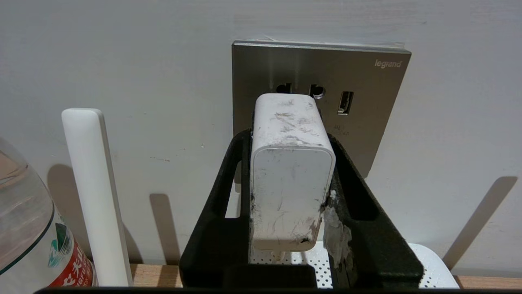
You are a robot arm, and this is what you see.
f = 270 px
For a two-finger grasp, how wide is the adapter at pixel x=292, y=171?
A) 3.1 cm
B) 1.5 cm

A

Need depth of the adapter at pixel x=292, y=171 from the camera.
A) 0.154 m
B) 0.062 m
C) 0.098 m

C

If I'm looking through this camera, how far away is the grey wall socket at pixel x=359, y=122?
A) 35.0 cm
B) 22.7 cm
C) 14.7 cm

C

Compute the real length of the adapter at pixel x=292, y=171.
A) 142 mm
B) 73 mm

B

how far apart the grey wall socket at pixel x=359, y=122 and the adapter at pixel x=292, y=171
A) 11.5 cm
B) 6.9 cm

B

